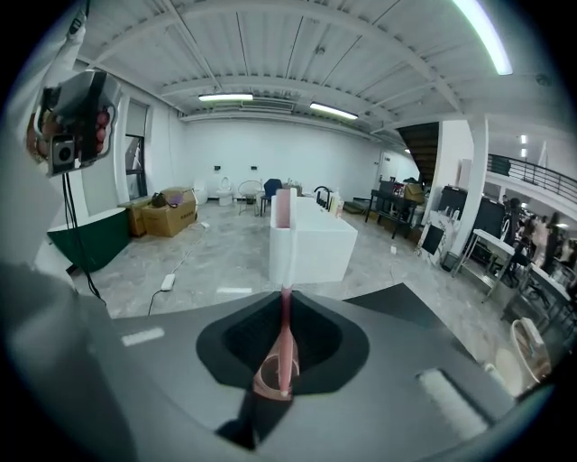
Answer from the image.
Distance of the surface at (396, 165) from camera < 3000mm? nope
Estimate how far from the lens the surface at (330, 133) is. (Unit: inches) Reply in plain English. The surface at (330, 133) appears at a camera distance of 151.7in.
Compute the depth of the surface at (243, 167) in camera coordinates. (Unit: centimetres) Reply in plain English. The depth of the surface at (243, 167) is 397.2cm.
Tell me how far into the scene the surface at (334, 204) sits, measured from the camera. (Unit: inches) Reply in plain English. From the viewpoint of this photo, the surface at (334, 204) is 58.1in away.
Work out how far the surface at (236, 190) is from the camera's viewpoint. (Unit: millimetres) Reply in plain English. The depth of the surface at (236, 190) is 4198mm.
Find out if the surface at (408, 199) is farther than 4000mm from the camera nope
